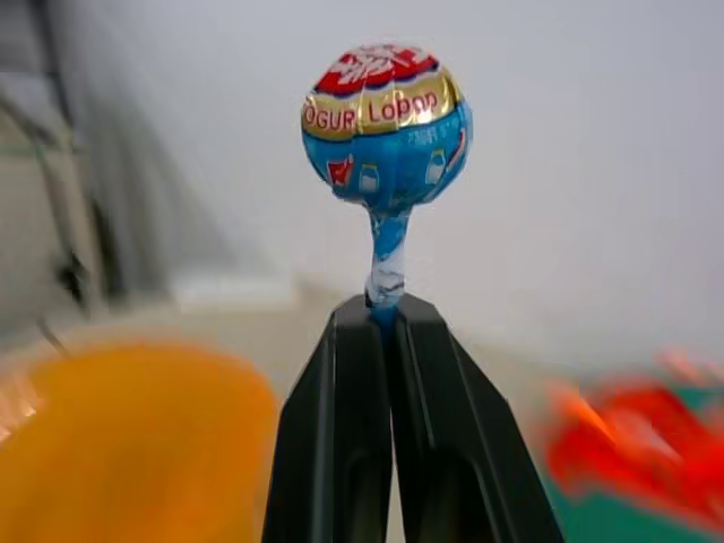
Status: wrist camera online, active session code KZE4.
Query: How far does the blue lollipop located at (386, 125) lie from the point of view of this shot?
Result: 3.1 in
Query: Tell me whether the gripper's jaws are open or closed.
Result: Closed
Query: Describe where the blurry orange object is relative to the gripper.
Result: The blurry orange object is to the left of the gripper.
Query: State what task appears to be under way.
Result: The gripper seems to be picking up and moving a wrapped lollipop.
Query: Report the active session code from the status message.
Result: KZE4
